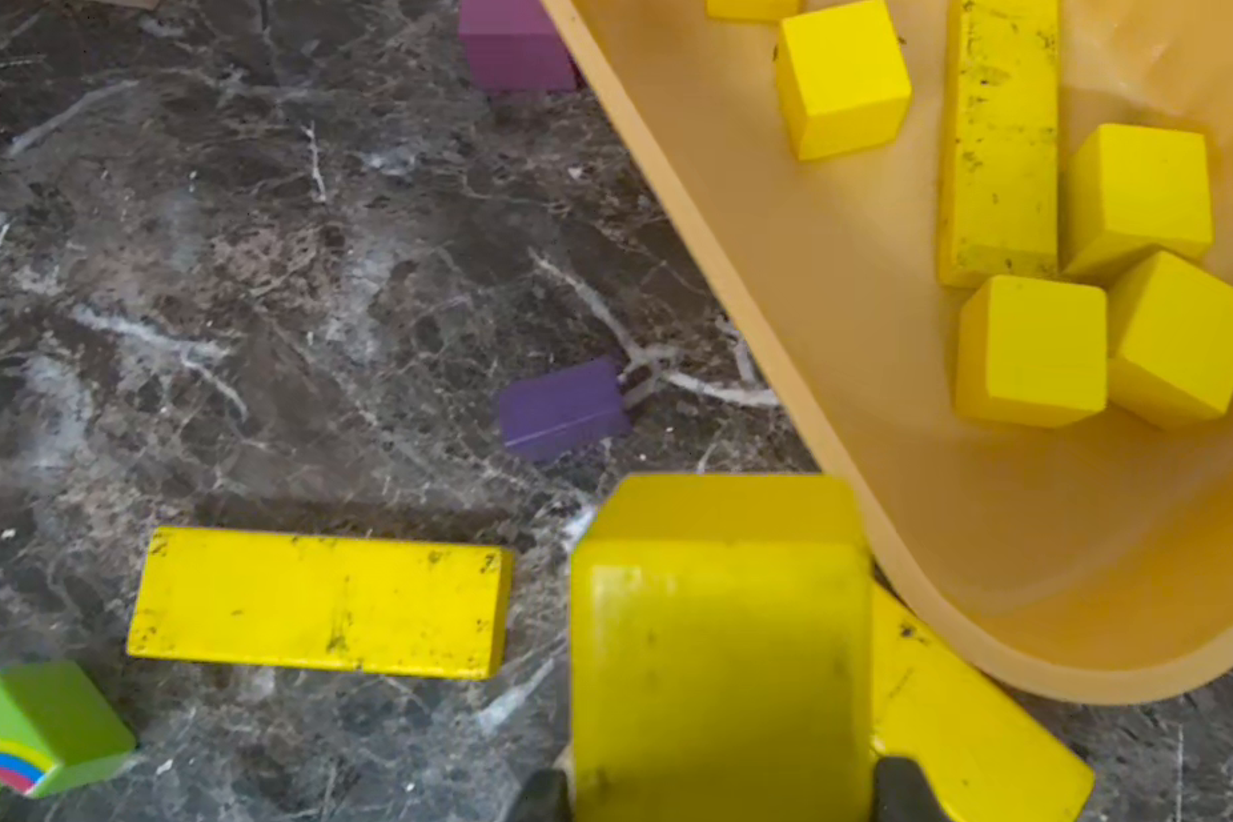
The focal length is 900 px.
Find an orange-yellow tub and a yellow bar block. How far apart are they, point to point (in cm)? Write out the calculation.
Orange-yellow tub: at (1103, 550), depth ≈ 23.7 cm
Yellow bar block: at (241, 594), depth ≈ 22.4 cm
Gap in the image plane ≈ 22.1 cm
Depth gap = 23.7 - 22.4 = 1.3 cm
Straight-line distance = √(gap in the image plane² + depth gap²) = √(22.1² + 1.3²) = 22.1 cm
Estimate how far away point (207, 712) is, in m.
0.230
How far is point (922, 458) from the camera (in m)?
0.246
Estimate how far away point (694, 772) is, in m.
0.082
